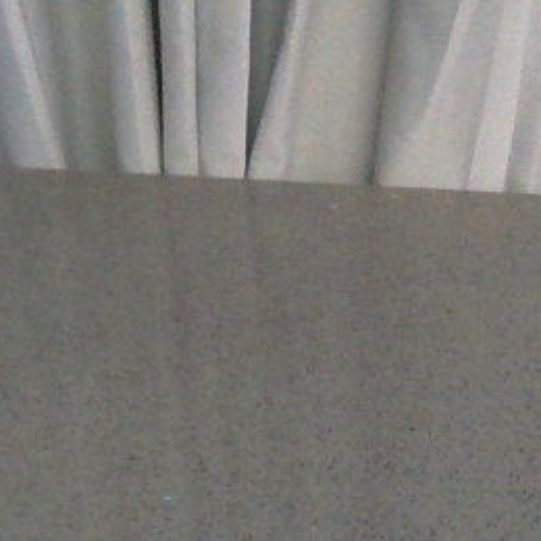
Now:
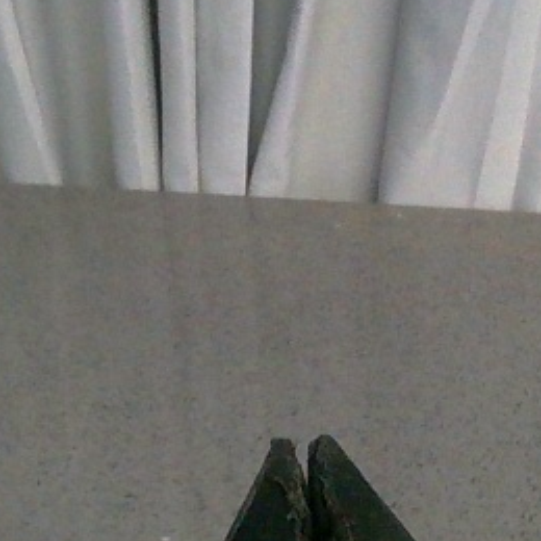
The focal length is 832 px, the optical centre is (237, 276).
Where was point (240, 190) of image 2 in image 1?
[239, 173]
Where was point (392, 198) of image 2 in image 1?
[387, 180]
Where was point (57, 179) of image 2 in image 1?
[60, 163]
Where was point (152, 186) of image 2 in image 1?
[154, 169]
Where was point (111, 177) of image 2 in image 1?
[113, 161]
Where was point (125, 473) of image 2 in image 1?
[129, 437]
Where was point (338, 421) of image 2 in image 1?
[334, 389]
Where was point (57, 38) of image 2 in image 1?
[60, 25]
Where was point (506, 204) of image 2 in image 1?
[498, 186]
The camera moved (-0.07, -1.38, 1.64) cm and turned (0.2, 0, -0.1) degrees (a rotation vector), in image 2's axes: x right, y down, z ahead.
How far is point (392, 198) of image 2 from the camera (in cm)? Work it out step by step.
In image 1: (387, 180)
Lens distortion: small
Corrected for the turn = (387, 180) rotated by (-0.2, 0, 0.1) degrees = (387, 183)
Disparity in y = 183 − 198 = -15 px
Pixels from centre = 183 − 276 = -93 px
Depth = (focal length × move down − pixels from centre × move ahead) / disparity = (832 × (-1.38) − (-93) × 1.64) / (-15) = (-1148.16 − (-152.52)) / (-15) = -995.64 / (-15) = 66.4 cm
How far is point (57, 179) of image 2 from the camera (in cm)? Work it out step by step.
In image 1: (60, 163)
Lens distortion: small
Corrected for the turn = (60, 163) rotated by (-0.2, 0, 0.1) degrees = (60, 166)
Disparity in y = 166 − 179 = -13 px
Pixels from centre = 166 − 276 = -110 px
Depth = (focal length × move down − pixels from centre × move ahead) / disparity = (832 × (-1.38) − (-110) × 1.64) / (-13) = (-1148.16 − (-180.4)) / (-13) = -967.76 / (-13) = 74.4 cm
